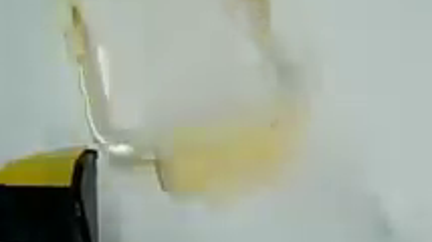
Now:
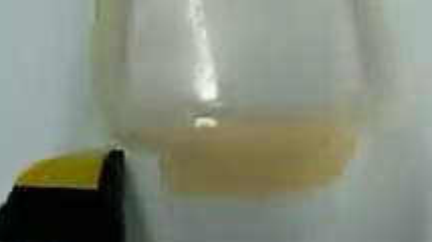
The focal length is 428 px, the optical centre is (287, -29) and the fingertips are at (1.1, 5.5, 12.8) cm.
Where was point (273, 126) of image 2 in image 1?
[224, 122]
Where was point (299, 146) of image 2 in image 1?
[248, 133]
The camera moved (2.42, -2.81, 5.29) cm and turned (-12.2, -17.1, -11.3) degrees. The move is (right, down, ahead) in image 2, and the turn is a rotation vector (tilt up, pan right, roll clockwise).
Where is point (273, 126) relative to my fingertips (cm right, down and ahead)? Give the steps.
Same point in image 1: (224, 122)
Lens distortion: small
Corrected for the turn = (224, 122) rotated by (12.2, 17.1, 11.3) degrees = (334, 23)
Parallax in y = 23 - 126 = -103 px
Pixels from centre = 23 - (-29) = 52 px
Depth = (focal length × move down - pixels from centre × move ahead) / parallax = (428 × (-2.81) - 52 × 5.29) / (-103) = (-1202.68 - 275.08) / (-103) = -1477.76 / (-103) = 14.3 cm
Right of the camera ≈ -0.5 cm
Down from the camera ≈ 5.5 cm
From the fingertips = (right, down, depth) - fingertips = (-0.5, 5.5, 14.3) - (1.1, 5.5, 12.8) = (-1.6, 0.0, 1.5) cm
Between the fingers? no
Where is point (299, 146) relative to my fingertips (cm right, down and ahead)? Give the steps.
Same point in image 1: (248, 133)
Lens distortion: significant, but it mostly cancels in the depth
Corrected for the turn = (248, 133) rotated by (12.2, 17.1, 11.3) degrees = (354, 38)
Parallax in y = 38 - 146 = -108 px
Pixels from centre = 38 - (-29) = 67 px
Depth = (focal length × move down - pixels from centre × move ahead) / parallax = (428 × (-2.81) - 67 × 5.29) / (-108) = (-1202.68 - 354.43) / (-108) = -1557.11 / (-108) = 14.4 cm
Right of the camera ≈ 0.4 cm
Down from the camera ≈ 6.3 cm
From the fingertips = (right, down, depth) - fingertips = (0.4, 6.3, 14.4) - (1.1, 5.5, 12.8) = (-0.7, 0.8, 1.6) cm
Between the fingers? no
